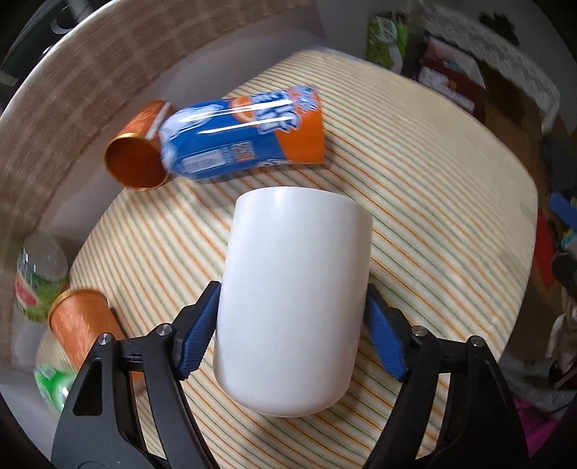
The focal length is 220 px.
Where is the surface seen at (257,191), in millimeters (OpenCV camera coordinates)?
(-13, -16, 90)

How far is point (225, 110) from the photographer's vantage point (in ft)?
0.429

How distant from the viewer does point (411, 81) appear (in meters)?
0.213

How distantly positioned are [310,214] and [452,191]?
158 millimetres

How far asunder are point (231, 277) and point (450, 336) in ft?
0.507

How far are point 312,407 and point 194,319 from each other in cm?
5.9

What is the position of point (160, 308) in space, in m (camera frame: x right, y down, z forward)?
(-0.103, 0.064, 0.148)

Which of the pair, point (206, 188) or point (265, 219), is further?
point (206, 188)

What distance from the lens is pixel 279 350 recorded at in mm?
68

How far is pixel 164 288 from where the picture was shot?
15.3 centimetres

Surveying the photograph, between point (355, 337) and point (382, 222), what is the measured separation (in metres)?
0.095

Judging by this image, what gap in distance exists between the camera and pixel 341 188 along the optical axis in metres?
0.168

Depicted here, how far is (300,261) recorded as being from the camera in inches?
3.00

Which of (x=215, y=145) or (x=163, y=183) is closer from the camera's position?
(x=215, y=145)

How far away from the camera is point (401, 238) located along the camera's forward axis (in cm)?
14.7

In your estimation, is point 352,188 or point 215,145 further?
point 352,188

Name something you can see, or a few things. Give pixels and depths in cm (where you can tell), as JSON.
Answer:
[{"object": "striped cloth", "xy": [414, 201], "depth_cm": 15.6}, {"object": "green watermelon-print bottle", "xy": [37, 279]}, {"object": "white cup", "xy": [294, 303], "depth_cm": 7.3}, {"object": "blue-and-orange snack tube", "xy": [241, 137], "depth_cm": 13.5}, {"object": "copper can", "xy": [139, 158], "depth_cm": 17.6}]

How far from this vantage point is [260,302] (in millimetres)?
74
